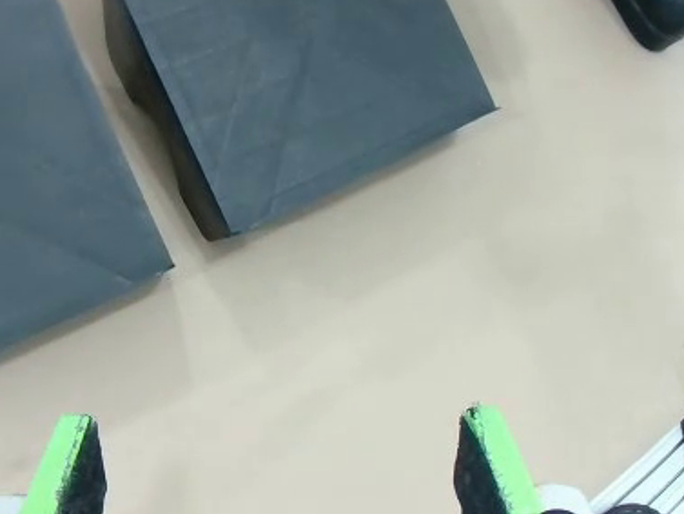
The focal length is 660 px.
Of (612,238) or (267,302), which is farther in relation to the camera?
(612,238)

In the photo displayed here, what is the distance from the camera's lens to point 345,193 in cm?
47.5

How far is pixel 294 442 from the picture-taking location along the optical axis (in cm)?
42.3

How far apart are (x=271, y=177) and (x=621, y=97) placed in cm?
37.2

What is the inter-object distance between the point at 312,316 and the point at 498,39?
0.985 ft

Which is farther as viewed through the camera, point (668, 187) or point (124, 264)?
point (668, 187)

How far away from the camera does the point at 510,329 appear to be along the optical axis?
1.585 feet

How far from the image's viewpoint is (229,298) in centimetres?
43.5

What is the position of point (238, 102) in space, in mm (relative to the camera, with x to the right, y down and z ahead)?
(-62, -94, 388)

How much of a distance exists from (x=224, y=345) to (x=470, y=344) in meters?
0.18

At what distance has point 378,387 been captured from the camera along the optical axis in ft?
1.47

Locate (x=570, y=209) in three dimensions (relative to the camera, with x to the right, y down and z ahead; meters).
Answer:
(0.191, -0.038, 0.524)

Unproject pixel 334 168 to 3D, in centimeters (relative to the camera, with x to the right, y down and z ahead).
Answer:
(-0.4, -5.6, 41.0)

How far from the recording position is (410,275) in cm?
47.3

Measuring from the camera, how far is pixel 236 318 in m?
0.43

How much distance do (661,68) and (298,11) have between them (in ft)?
1.35

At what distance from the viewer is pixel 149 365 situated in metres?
0.41

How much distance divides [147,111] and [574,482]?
0.42 meters

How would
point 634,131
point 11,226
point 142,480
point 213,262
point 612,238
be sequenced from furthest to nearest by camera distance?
point 634,131 > point 612,238 > point 213,262 > point 142,480 > point 11,226

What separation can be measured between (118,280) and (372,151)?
17.9 centimetres

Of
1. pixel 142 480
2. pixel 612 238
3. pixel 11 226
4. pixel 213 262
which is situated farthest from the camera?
pixel 612 238

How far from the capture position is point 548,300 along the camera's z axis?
0.50 meters
